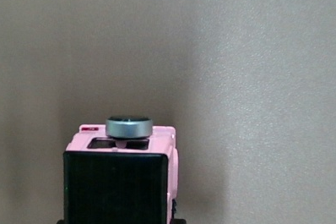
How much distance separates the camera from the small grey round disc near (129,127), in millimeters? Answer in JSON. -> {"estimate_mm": 141}
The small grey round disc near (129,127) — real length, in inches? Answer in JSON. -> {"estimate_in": 0.8}
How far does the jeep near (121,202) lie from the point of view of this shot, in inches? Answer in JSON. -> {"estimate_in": 5.1}
